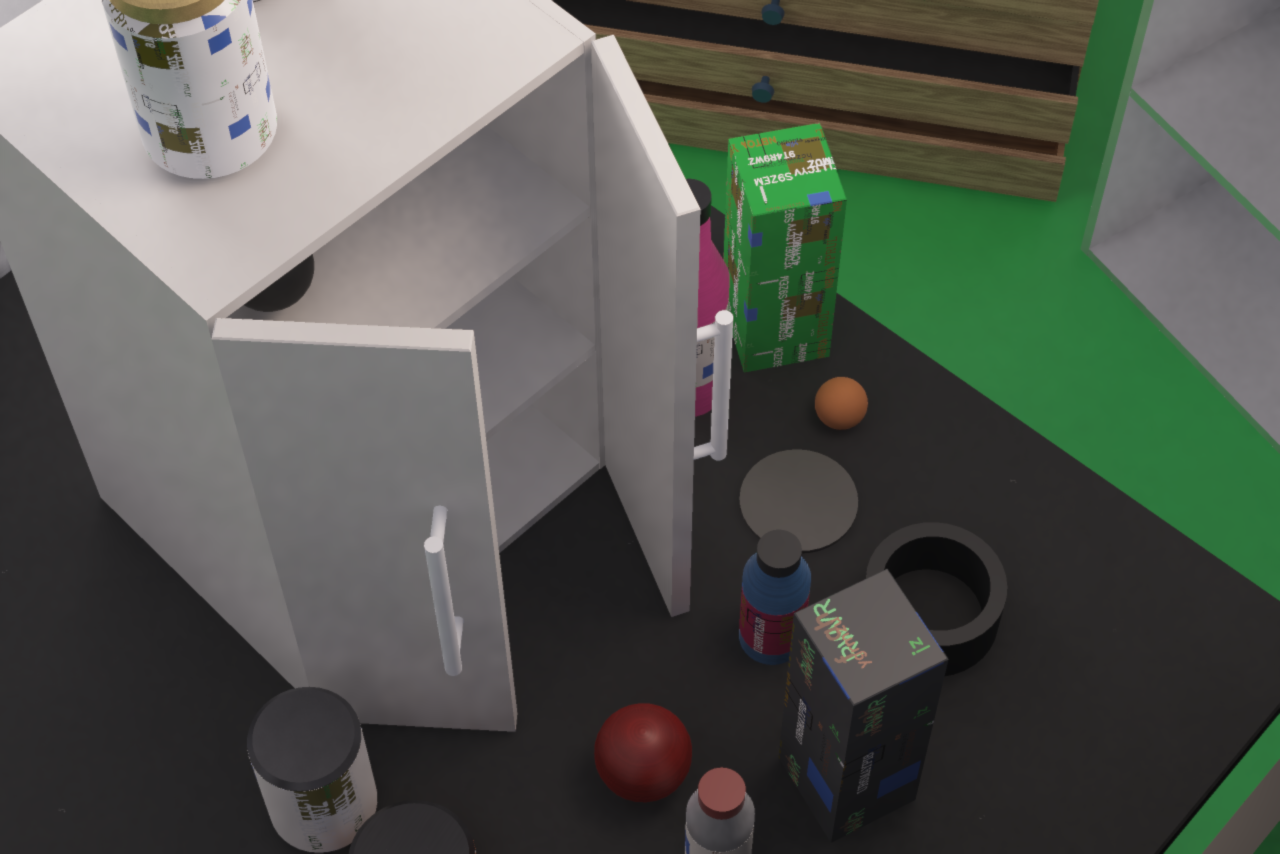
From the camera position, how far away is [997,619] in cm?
159.0

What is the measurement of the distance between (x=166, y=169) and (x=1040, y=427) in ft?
5.112

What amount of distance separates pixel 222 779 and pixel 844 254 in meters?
1.387

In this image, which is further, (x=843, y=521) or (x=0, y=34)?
(x=843, y=521)

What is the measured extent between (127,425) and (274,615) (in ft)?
0.522

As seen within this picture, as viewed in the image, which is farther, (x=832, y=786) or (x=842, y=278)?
(x=842, y=278)

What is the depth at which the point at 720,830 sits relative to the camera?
1.454 meters

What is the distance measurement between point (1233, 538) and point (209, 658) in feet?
4.402

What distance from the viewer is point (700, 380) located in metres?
1.700

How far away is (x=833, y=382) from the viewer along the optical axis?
5.614 feet

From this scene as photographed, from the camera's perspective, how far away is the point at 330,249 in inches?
56.45

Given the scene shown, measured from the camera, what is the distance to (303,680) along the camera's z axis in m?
1.580

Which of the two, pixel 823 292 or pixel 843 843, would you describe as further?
pixel 823 292

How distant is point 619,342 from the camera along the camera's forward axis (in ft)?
4.978

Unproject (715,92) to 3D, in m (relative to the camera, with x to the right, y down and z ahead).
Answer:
(0.096, -0.426, 2.906)

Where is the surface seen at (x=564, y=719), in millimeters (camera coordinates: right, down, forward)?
(-53, 205, 1602)

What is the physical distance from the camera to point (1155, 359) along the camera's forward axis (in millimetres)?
2687
